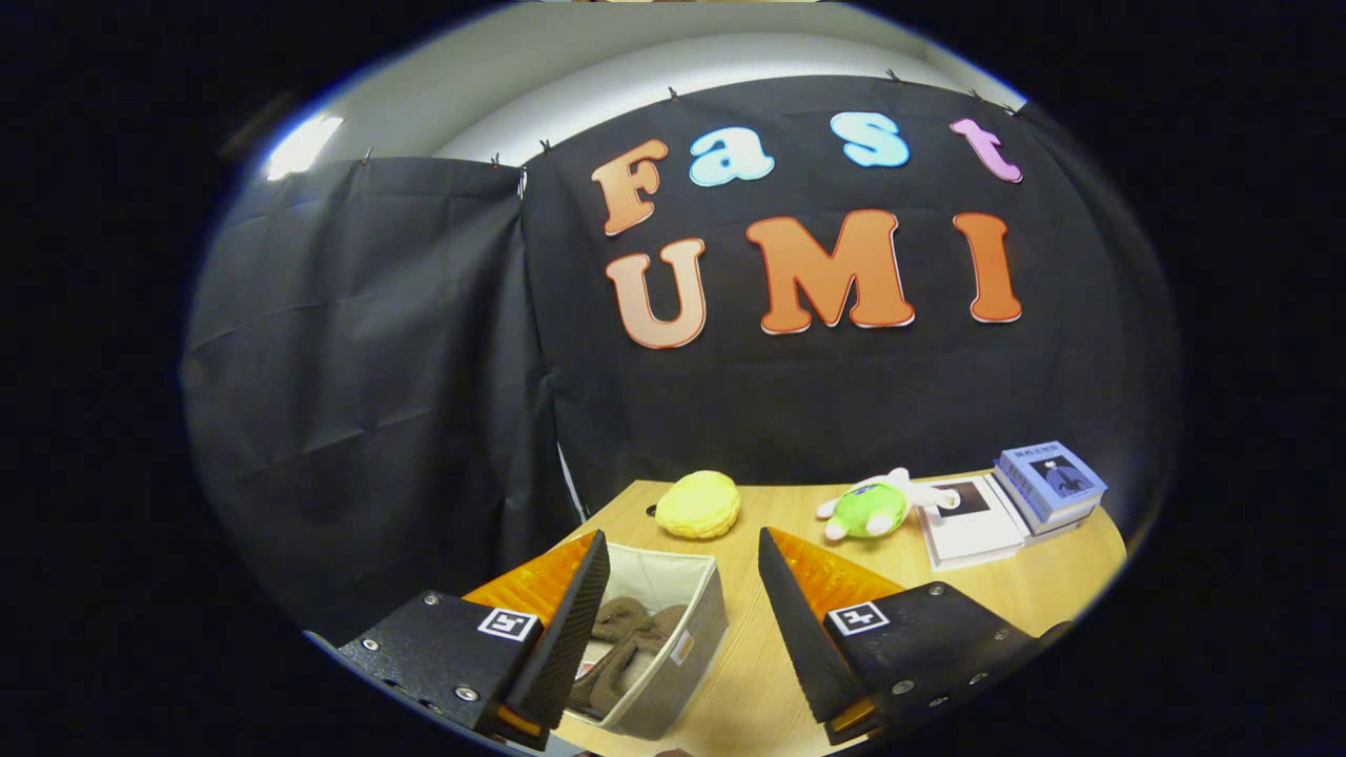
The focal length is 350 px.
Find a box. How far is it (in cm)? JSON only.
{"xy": [670, 579], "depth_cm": 33.0}
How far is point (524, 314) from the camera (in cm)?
102.6
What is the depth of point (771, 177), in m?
0.707
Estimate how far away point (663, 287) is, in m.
0.918
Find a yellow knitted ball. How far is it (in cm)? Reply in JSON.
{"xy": [698, 506], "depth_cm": 57.4}
